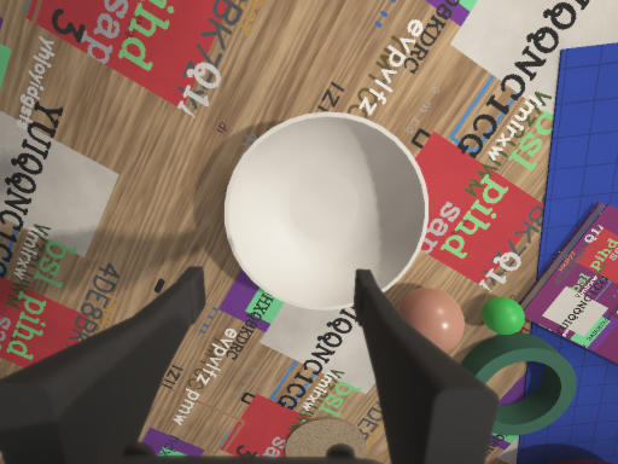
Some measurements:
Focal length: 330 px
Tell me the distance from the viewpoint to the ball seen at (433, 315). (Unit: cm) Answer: around 26.7 centimetres
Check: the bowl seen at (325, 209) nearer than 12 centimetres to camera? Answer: no
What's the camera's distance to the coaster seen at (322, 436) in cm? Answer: around 36.4 centimetres
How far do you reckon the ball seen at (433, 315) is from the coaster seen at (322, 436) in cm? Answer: around 20.2 centimetres
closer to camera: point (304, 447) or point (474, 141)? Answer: point (474, 141)
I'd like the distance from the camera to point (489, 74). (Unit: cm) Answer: around 26.0 centimetres
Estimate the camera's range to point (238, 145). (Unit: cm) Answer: around 27.4 centimetres
